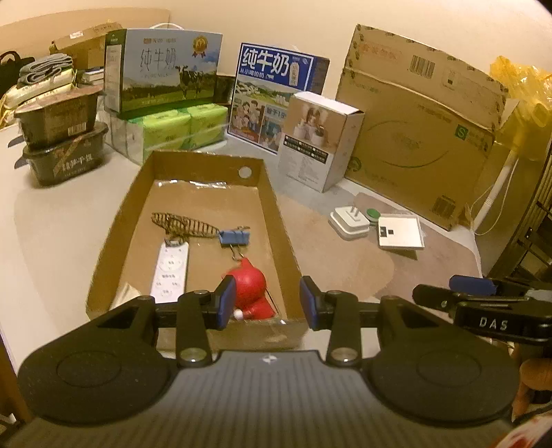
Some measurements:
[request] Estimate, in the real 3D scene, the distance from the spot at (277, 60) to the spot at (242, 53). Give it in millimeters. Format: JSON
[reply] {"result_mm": 113}
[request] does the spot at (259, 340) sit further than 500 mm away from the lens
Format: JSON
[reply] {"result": false}
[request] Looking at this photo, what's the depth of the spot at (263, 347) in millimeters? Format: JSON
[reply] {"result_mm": 240}
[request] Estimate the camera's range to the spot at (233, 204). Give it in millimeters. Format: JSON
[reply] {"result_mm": 445}
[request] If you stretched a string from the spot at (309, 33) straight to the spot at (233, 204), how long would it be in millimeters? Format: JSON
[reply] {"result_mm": 1064}
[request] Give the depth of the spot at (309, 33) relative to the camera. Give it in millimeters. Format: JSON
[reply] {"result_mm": 1002}
